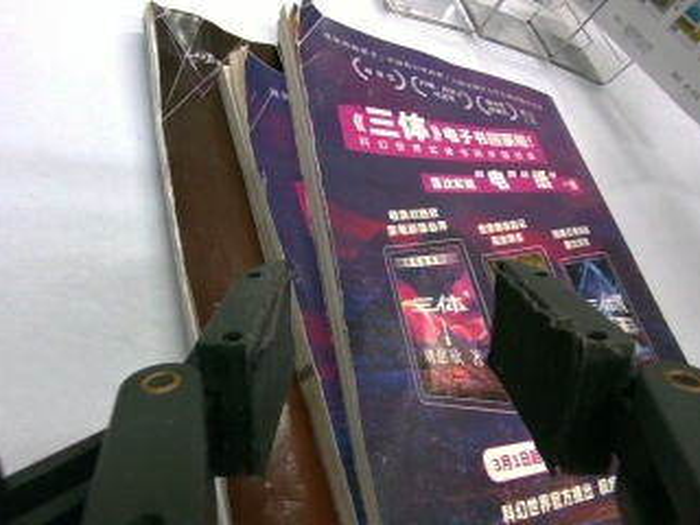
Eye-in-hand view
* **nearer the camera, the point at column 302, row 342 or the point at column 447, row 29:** point at column 302, row 342
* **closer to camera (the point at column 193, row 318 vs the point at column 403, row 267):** point at column 193, row 318
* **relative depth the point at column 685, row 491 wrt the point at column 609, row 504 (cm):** -11.2
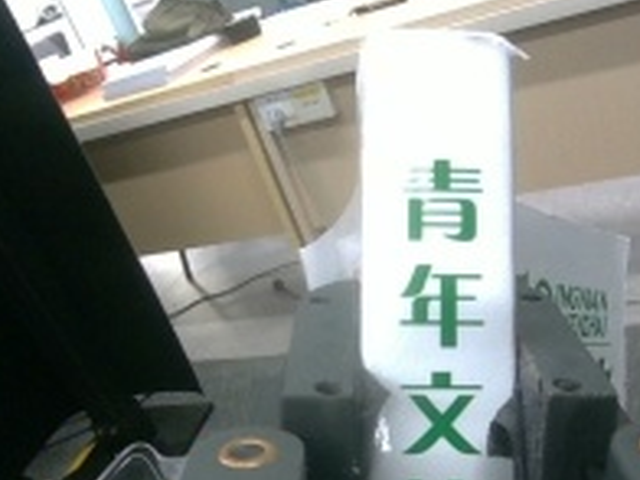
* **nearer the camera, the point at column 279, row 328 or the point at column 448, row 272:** point at column 448, row 272
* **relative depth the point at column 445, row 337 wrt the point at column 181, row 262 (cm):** -248.5
